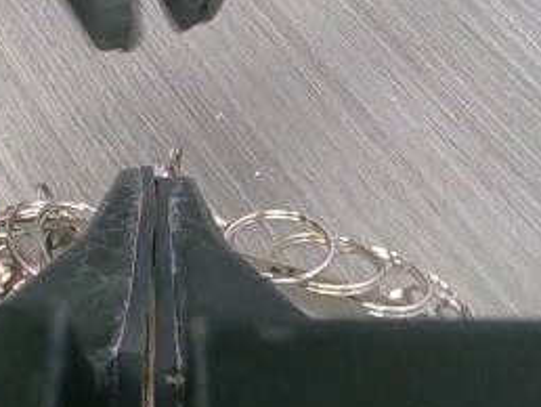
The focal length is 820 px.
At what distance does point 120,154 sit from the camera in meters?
0.381

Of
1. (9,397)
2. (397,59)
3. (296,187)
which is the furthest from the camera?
(397,59)

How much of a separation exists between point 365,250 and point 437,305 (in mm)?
37

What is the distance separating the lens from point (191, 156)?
1.260 feet

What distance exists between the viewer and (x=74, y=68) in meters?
0.395

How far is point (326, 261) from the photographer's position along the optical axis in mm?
367

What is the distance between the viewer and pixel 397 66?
41.2 cm

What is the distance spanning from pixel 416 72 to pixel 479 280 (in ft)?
0.345

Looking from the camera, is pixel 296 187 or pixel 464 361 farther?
pixel 296 187

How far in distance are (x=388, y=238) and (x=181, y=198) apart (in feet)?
0.862

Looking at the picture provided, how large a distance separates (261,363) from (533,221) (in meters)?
0.373

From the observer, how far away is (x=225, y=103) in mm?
396

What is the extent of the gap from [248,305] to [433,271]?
29.8cm

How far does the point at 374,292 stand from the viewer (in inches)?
14.52

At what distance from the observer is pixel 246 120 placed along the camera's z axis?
39.4 cm

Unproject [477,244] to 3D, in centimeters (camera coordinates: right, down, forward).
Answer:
(9.1, 1.7, 38.2)

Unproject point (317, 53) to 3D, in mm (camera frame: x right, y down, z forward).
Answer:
(23, -75, 411)

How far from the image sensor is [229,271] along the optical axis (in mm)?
97

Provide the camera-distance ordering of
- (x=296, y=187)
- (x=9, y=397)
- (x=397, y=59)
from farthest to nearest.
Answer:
(x=397, y=59), (x=296, y=187), (x=9, y=397)

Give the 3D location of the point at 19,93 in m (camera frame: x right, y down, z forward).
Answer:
(-0.122, -0.053, 0.387)

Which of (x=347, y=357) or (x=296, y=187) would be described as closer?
(x=347, y=357)
